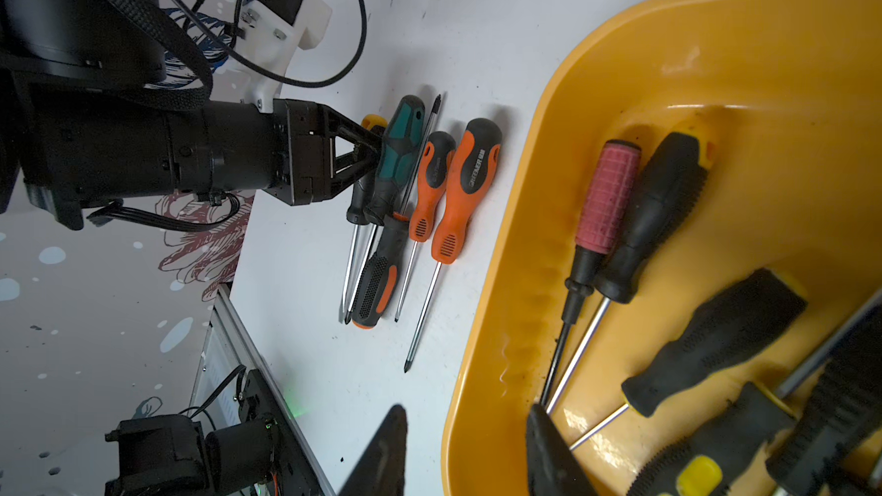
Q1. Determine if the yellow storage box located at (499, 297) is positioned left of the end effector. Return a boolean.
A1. False

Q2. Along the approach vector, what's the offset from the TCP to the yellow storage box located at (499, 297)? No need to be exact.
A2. ~7 cm.

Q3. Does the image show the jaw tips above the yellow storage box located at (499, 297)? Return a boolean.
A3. False.

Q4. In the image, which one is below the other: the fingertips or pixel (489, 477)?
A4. Pixel (489, 477).

